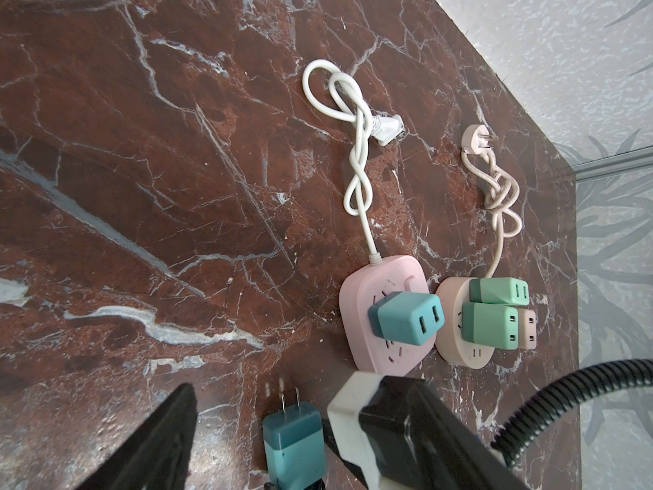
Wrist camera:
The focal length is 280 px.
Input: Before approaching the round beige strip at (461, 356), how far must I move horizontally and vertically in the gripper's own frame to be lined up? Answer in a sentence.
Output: The gripper should go 7.1 inches to the right and 6.2 inches down.
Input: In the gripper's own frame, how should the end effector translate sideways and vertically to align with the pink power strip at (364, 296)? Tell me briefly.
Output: It's 2.1 inches to the right and 2.3 inches down.
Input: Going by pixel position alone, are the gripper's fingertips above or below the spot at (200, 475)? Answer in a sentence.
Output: The gripper's fingertips appear above the spot at (200, 475) in the image.
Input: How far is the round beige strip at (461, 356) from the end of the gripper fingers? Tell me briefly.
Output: 11.3 inches, roughly.
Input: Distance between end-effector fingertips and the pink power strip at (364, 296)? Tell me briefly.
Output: Distance is 6.1 inches.
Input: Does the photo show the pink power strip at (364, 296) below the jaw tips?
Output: No.
